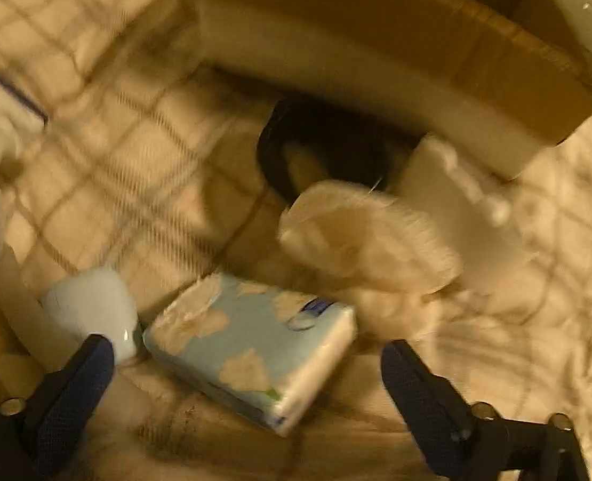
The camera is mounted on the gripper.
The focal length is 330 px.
> What is the distance between the camera and the surface at x=141, y=273?
roughly 15.1 cm
> Out of the surface at x=84, y=125 and the surface at x=153, y=338, which one is the farther away?
the surface at x=84, y=125
> distance camera the surface at x=423, y=367
roughly 8.8 cm
> From where this photo was taken, how far away is the surface at x=142, y=5?
roughly 19.9 cm
> Tell me how far into the scene the surface at x=319, y=75 sits, measured from the camera.
roughly 16.3 cm
> The surface at x=318, y=420 is how far from the camera?
roughly 10.8 cm
